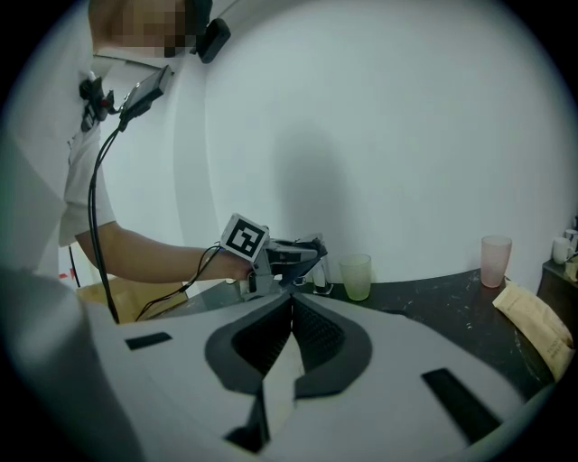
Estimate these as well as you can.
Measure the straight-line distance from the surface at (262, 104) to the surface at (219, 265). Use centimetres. Estimated: 61.6 centimetres.
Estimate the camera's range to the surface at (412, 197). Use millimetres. It's 278 millimetres away.
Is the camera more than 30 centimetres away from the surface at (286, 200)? yep
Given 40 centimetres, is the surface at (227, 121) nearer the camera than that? nope
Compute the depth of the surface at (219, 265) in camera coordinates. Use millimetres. 242 millimetres or so.
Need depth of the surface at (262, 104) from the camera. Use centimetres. The surface at (262, 104) sits about 44.1 centimetres away.
